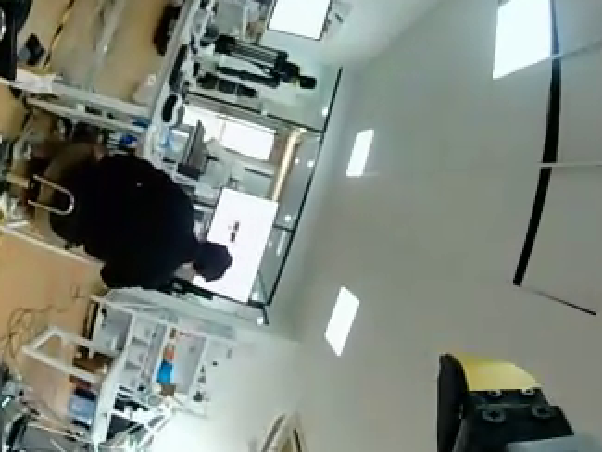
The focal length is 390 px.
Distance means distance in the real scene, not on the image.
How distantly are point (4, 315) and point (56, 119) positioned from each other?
135.7 centimetres

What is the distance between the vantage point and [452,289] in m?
2.295

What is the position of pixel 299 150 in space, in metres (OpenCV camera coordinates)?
(-0.016, -1.153, 5.982)

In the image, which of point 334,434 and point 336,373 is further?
point 336,373

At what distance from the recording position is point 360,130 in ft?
16.903

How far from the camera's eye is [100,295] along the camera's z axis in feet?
13.927

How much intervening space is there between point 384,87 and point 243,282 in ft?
11.312

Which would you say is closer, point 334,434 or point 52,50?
point 52,50

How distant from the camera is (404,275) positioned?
2.974 meters

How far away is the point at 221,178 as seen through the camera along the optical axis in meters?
3.496

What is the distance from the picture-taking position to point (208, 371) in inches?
182.40

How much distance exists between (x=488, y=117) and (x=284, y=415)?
3.795 metres

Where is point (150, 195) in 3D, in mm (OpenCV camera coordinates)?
(-619, -123, 1532)

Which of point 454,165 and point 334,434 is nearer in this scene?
point 454,165

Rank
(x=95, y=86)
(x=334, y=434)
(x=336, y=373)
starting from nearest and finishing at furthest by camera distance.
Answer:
(x=95, y=86), (x=334, y=434), (x=336, y=373)

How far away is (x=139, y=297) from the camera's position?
4.669 meters

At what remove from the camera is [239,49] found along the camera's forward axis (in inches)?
146.92

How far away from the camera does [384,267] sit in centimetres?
334.6

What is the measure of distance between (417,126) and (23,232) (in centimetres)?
327.7

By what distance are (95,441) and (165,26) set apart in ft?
12.872

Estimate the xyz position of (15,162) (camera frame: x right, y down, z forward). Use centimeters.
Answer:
(-148.0, -31.6, 162.9)

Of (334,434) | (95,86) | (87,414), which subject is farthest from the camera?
(87,414)

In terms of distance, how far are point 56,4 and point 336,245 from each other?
156.54 inches
